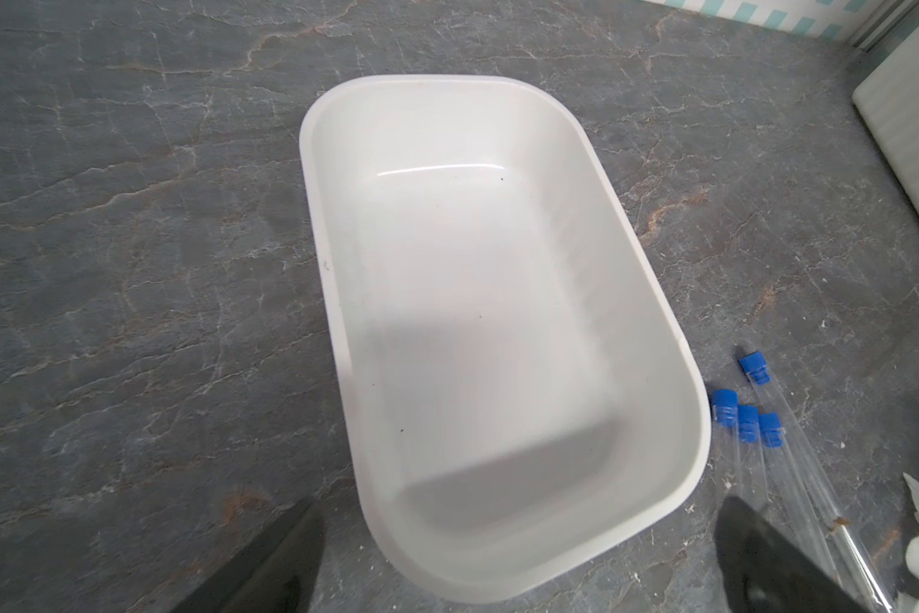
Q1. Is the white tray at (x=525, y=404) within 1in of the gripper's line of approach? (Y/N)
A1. N.

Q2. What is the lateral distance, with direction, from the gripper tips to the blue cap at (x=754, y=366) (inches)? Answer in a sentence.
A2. I'd say 6.7in to the right.

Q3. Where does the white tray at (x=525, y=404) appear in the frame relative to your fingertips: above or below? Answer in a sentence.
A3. The white tray at (x=525, y=404) appears above the fingertips in the frame.

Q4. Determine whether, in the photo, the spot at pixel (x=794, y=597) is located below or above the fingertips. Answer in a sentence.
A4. The spot at pixel (x=794, y=597) appears below the fingertips in the photo.

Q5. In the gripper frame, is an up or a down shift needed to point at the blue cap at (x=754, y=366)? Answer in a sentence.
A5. Shift down.

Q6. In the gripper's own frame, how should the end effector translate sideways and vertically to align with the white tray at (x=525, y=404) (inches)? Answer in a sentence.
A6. Go 0.2in to the right and 2.9in down.

